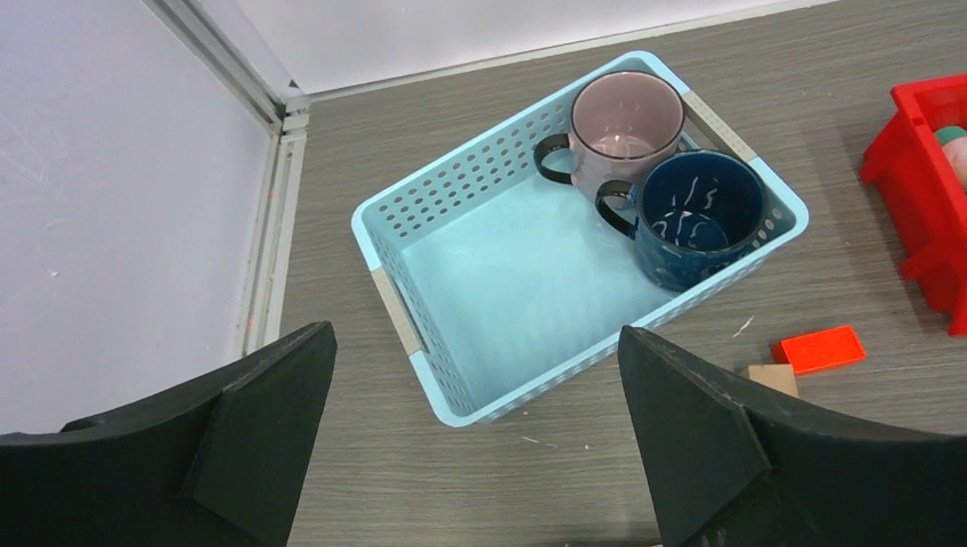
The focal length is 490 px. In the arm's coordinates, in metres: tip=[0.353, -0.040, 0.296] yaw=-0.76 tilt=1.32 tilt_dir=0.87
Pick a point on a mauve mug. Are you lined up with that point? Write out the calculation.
Mauve mug: pixel (625, 114)
Going straight down, the gripper lands at: (552, 443)
Offset right in the picture ~ 0.087 m
Offset up in the picture ~ 0.264 m
Picture right, in the arm's axes = (cos(yaw), sin(yaw)) = (cos(-0.76), sin(-0.76)) = (0.725, -0.689)
Picture up, in the arm's axes = (-sin(yaw), cos(yaw)) = (0.689, 0.725)
Move = offset right * picture right + offset up * picture up = 0.087 * (0.725, -0.689) + 0.264 * (0.689, 0.725) = (0.245, 0.131) m
Target = tip + move = (0.353, -0.040) + (0.245, 0.131) = (0.598, 0.091) m
Distance to move = sqrt(0.245**2 + 0.131**2) = 0.278 m
Lined up (within 0.02 m)? 0.278 >= 0.02, so no
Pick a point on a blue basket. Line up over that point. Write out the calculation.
Blue basket: pixel (456, 182)
Going straight down, the gripper lands at: (552, 443)
Offset right in the picture ~ -0.068 m
Offset up in the picture ~ 0.222 m
Picture right, in the arm's axes = (cos(yaw), sin(yaw)) = (cos(-0.76), sin(-0.76)) = (0.725, -0.689)
Picture up, in the arm's axes = (-sin(yaw), cos(yaw)) = (0.689, 0.725)
Move = offset right * picture right + offset up * picture up = -0.068 * (0.725, -0.689) + 0.222 * (0.689, 0.725) = (0.104, 0.208) m
Target = tip + move = (0.353, -0.040) + (0.104, 0.208) = (0.457, 0.168) m
Distance to move = sqrt(0.104**2 + 0.208**2) = 0.233 m
Lined up before the move (within 0.02 m)? 0.233 >= 0.02, so no
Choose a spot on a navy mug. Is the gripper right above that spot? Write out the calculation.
Navy mug: pixel (695, 211)
Going straight down, the gripper lands at: (552, 443)
Offset right in the picture ~ 0.137 m
Offset up in the picture ~ 0.183 m
Picture right, in the arm's axes = (cos(yaw), sin(yaw)) = (cos(-0.76), sin(-0.76)) = (0.725, -0.689)
Picture up, in the arm's axes = (-sin(yaw), cos(yaw)) = (0.689, 0.725)
Move = offset right * picture right + offset up * picture up = 0.137 * (0.725, -0.689) + 0.183 * (0.689, 0.725) = (0.225, 0.038) m
Target = tip + move = (0.353, -0.040) + (0.225, 0.038) = (0.578, -0.002) m
Distance to move = sqrt(0.225**2 + 0.038**2) = 0.228 m
Lined up (within 0.02 m)? 0.228 >= 0.02, so no
